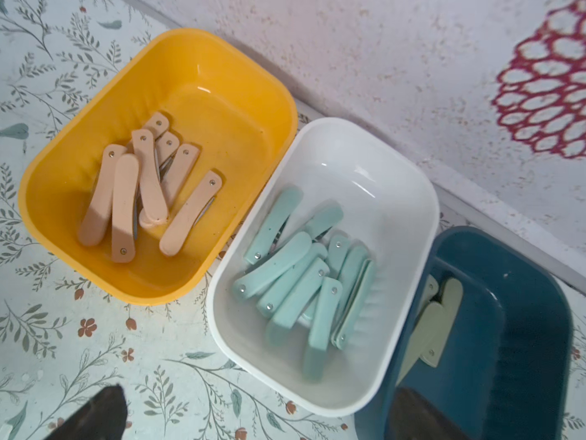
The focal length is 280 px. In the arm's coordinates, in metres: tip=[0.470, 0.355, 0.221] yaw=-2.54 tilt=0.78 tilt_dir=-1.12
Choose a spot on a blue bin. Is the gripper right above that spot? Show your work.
Blue bin: pixel (496, 386)
Going straight down, the gripper lands at: (229, 360)
Error right in the picture ≈ 0.298 m
Error up in the picture ≈ -0.024 m
Picture right, in the arm's axes = (cos(yaw), sin(yaw)) = (cos(-2.54), sin(-2.54)) = (-0.824, -0.566)
Picture up, in the arm's axes = (-sin(yaw), cos(yaw)) = (0.566, -0.824)
Move = error right · picture right + error up · picture up = 0.298 · (-0.824, -0.566) + (-0.024) · (0.566, -0.824) = (-0.259, -0.149) m
Goal = tip + move = (0.470, 0.355) + (-0.259, -0.149) = (0.211, 0.206) m
Distance to move = √((-0.259)² + (-0.149)²) = 0.299 m
Lined up (within 0.02 m)? 0.299 ≥ 0.02, so no
